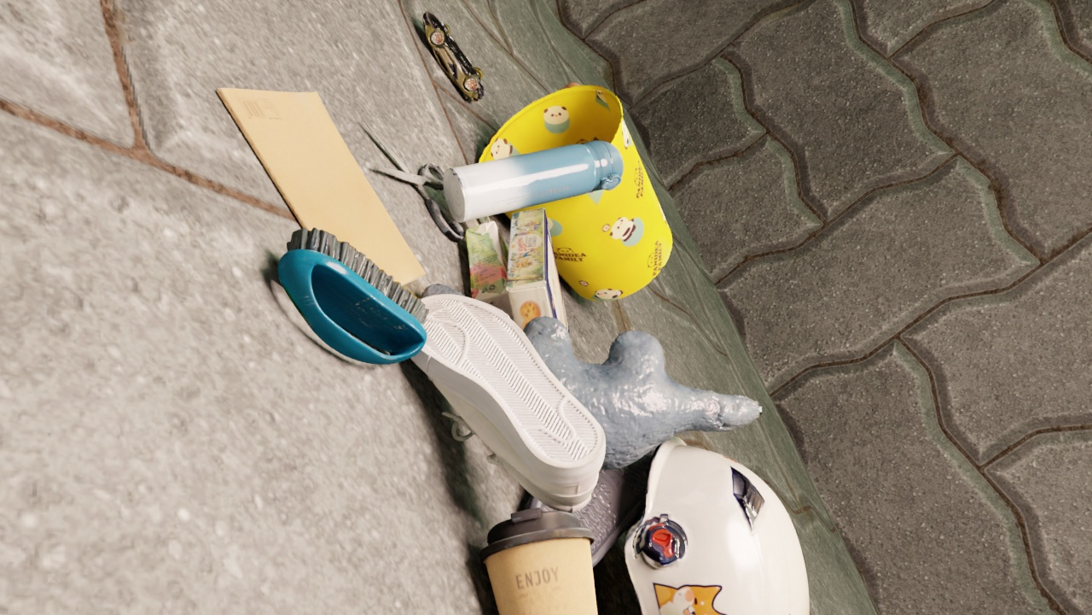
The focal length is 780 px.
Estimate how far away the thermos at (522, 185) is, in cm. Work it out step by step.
Edges: (444, 197), (622, 159)
Physical span across the line of sight ≈ 21.8 cm
Span in pixels = √((622 − 444)² + (197 − 159)²) = 182 px
Distance = focal length × physical span ÷ span in pixels = 780 × 21.8 ÷ 182 = 93.4 cm
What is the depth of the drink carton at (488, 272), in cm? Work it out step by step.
Edges: (488, 219), (496, 307)
Physical span across the line of sight ≈ 10.2 cm
Span in pixels = √((496 − 488)² + (307 − 219)²) = 88 px
Distance = focal length × physical span ÷ span in pixels = 780 × 10.2 ÷ 88 = 90.4 cm
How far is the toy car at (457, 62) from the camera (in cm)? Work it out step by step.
Edges: (423, 14), (482, 98)
Physical span across the line of sight ≈ 16.5 cm
Span in pixels = √((482 − 423)² + (98 − 14)²) = 103 px
Distance = focal length × physical span ÷ span in pixels = 780 × 16.5 ÷ 103 = 125.0 cm
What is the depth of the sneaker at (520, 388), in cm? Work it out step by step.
Edges: (422, 297), (590, 499)
Physical span across the line of sight ≈ 22.6 cm
Span in pixels = √((590 − 422)² + (499 − 297)²) = 263 px
Distance = focal length × physical span ÷ span in pixels = 780 × 22.6 ÷ 263 = 67.0 cm
